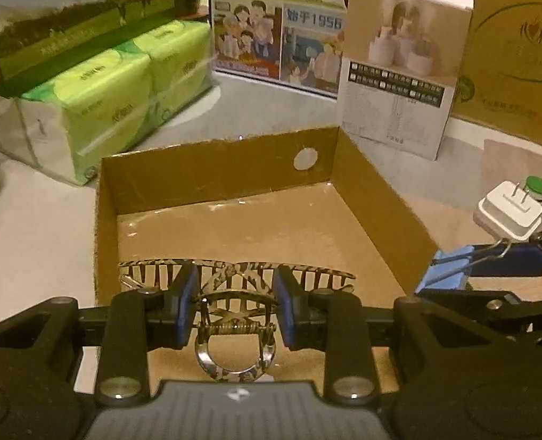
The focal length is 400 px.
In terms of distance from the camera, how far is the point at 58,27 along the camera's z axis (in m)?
0.32

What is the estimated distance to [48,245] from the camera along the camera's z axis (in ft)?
1.00

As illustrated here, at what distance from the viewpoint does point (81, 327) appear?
0.294 ft

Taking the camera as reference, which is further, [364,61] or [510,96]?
[510,96]

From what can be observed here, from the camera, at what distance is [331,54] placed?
483mm

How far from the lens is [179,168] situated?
0.32 metres

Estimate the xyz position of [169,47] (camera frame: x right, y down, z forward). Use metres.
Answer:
(-0.115, -0.196, 0.412)

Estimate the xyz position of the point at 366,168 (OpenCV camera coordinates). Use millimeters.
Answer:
(78, -41, 317)

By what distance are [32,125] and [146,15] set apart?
0.20 metres

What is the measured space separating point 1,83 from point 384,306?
1.261ft

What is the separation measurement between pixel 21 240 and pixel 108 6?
26.8 centimetres

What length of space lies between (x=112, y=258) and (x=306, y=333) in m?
0.20

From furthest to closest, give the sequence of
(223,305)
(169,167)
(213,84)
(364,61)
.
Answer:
(213,84) > (364,61) > (169,167) > (223,305)

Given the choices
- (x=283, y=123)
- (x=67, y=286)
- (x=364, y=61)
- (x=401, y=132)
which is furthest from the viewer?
(x=283, y=123)

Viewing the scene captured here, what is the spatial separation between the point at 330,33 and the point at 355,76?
0.321ft

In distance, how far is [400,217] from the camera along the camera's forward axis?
0.28m

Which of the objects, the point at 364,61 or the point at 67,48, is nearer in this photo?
the point at 67,48

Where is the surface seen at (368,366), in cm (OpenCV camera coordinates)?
(1.9, 2.8, 7.1)

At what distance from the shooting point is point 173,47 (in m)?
0.42

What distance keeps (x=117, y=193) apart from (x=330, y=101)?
320 millimetres

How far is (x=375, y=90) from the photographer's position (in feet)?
1.35

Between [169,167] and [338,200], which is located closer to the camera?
[169,167]

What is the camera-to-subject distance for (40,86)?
0.32 m
